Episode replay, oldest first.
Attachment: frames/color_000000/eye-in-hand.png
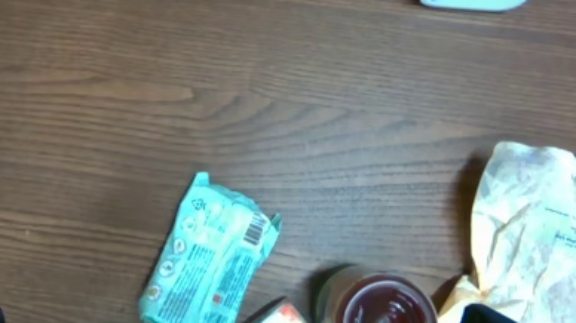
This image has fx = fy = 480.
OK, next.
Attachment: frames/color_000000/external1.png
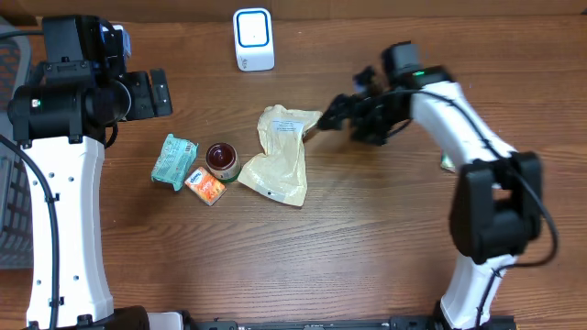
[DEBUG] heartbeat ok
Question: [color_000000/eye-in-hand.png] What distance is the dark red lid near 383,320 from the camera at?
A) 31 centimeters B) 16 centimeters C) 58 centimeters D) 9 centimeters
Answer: A

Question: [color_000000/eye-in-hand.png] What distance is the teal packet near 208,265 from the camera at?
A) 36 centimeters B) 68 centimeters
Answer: A

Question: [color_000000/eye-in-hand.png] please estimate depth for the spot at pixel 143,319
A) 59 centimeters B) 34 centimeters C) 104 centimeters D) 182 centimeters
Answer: B

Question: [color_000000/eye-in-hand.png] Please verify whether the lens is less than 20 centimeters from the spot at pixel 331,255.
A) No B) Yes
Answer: A

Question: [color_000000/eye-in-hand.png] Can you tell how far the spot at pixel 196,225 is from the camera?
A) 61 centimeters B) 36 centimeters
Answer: B

